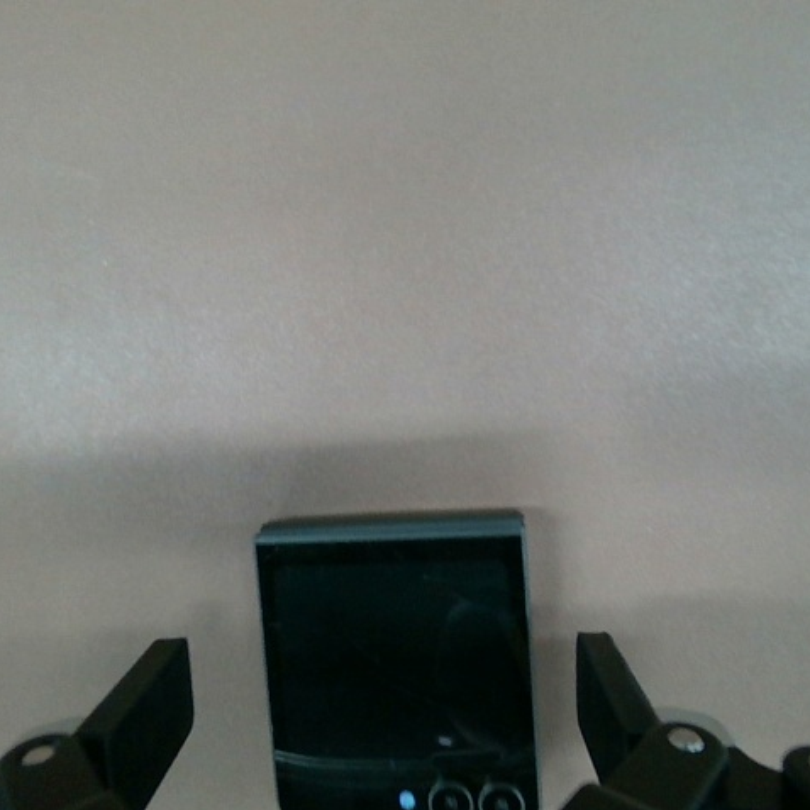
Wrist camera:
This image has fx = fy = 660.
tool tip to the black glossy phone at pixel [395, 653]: 0.6 cm.
